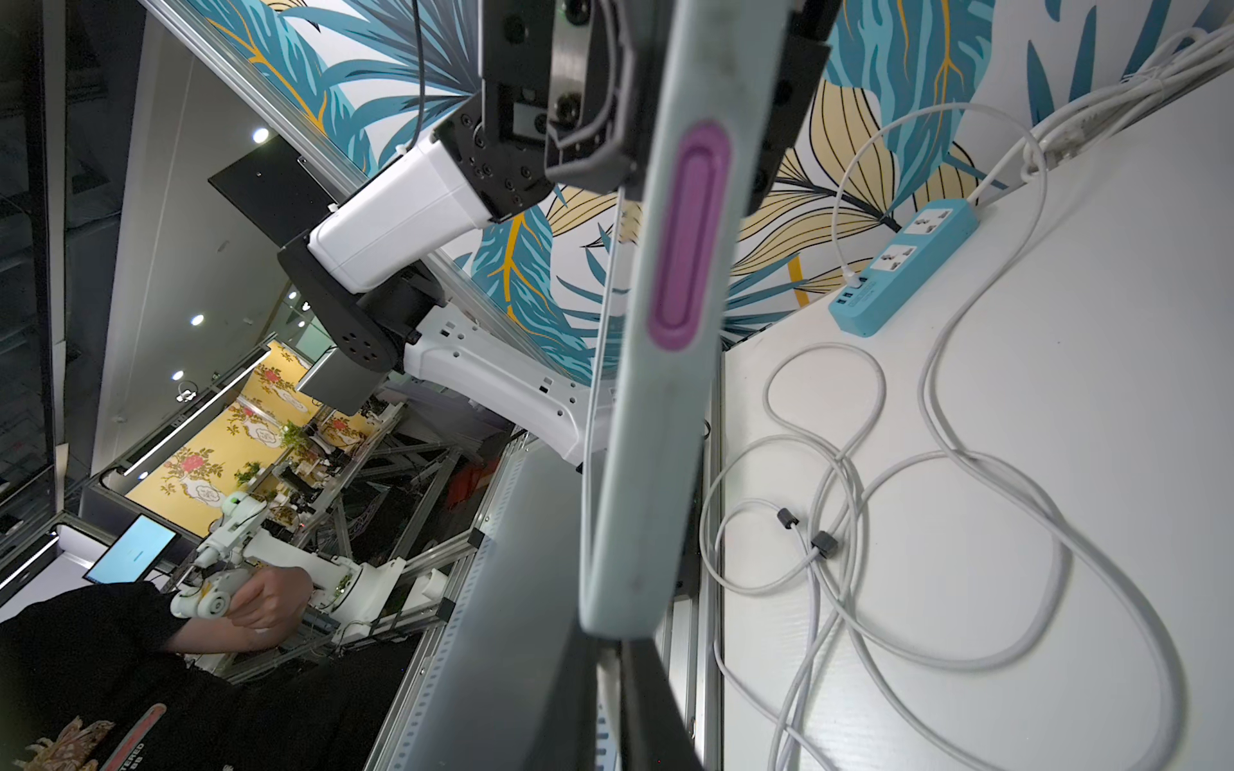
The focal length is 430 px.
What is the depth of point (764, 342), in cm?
59.3
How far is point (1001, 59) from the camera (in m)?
0.447
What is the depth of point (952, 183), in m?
0.523
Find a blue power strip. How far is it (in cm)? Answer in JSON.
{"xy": [940, 229], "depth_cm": 44.5}
